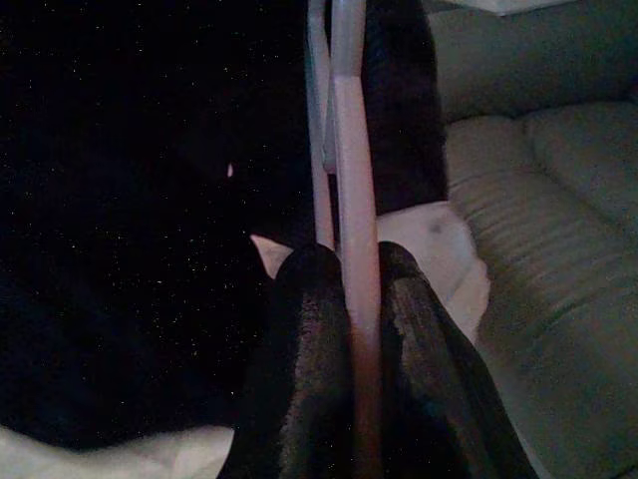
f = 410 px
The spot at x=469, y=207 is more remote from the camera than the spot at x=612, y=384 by nineteen centimetres.
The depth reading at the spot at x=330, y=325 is six centimetres.
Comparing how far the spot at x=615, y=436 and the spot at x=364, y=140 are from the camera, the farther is the spot at x=615, y=436.
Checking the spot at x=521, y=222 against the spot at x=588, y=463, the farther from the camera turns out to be the spot at x=521, y=222.
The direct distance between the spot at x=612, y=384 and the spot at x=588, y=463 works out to ten centimetres.
